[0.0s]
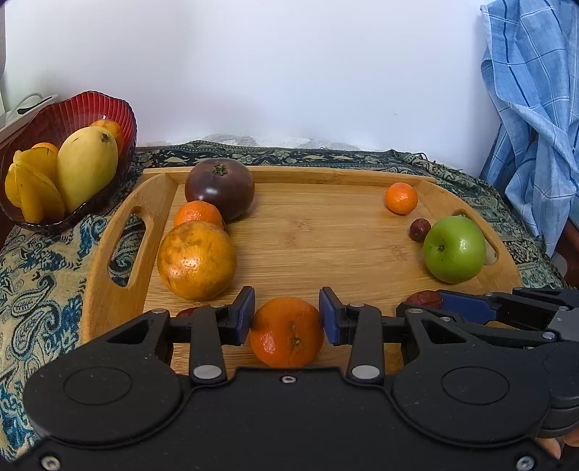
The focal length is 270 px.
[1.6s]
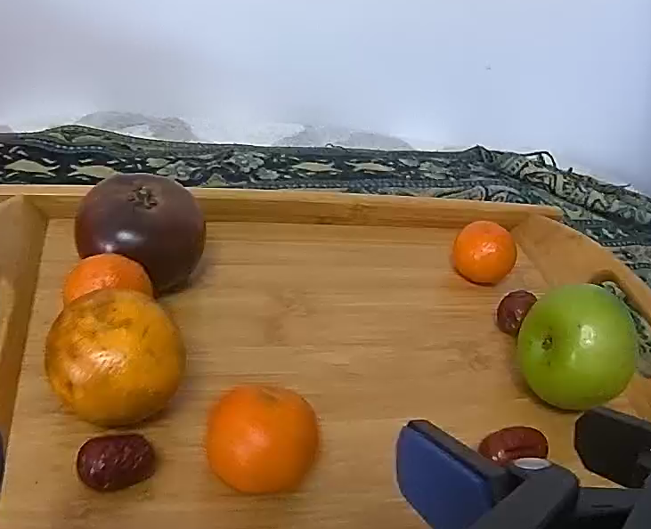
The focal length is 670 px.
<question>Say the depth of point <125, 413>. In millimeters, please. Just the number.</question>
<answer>231</answer>
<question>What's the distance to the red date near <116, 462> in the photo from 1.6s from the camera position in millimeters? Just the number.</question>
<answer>219</answer>
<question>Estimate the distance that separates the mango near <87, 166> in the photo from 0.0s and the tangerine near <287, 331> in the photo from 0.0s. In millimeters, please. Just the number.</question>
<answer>249</answer>
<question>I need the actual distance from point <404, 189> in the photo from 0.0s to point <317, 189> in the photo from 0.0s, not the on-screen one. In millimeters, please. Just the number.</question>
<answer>99</answer>
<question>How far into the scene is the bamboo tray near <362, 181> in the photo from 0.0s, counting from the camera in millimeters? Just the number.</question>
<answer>321</answer>
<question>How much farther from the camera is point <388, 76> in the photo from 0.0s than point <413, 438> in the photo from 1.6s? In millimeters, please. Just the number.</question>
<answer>300</answer>
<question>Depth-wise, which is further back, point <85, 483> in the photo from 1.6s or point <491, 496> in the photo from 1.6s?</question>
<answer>point <85, 483> in the photo from 1.6s</answer>
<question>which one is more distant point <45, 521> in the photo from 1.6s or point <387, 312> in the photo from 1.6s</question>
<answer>point <387, 312> in the photo from 1.6s</answer>
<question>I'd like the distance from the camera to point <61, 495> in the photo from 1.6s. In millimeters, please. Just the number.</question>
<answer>217</answer>
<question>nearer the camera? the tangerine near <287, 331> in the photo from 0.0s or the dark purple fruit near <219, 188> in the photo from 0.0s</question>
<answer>tangerine</answer>
